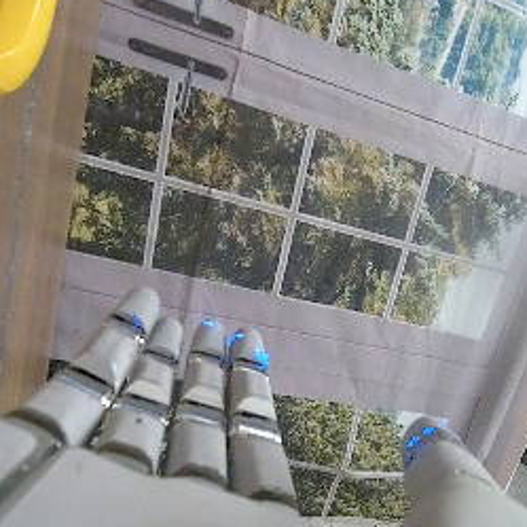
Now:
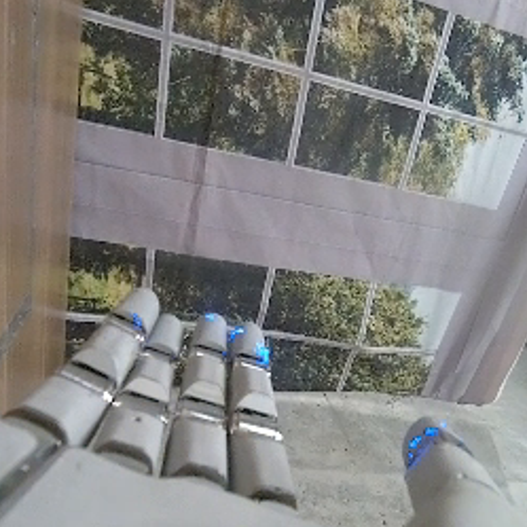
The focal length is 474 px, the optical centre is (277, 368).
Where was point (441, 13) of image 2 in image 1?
[420, 166]
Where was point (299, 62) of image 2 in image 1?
[286, 204]
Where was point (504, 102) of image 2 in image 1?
[483, 243]
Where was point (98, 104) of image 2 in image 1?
[88, 236]
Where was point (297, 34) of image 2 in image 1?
[284, 180]
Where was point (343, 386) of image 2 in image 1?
[328, 510]
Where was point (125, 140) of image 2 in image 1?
[113, 269]
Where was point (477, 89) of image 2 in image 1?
[456, 231]
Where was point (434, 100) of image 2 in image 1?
[416, 240]
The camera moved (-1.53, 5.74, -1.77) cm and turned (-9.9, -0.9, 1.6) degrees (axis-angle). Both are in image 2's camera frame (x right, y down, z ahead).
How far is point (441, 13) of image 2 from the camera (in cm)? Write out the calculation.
Match in image 1: (420, 166)
Lens distortion: small, but non-square pixels can throw off triangulation
Depth by eye ≈ 67.5 cm
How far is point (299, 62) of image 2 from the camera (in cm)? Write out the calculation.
Match in image 1: (286, 204)
Lens distortion: small, but non-square pixels can throw off triangulation
Depth by eye ≈ 66.5 cm
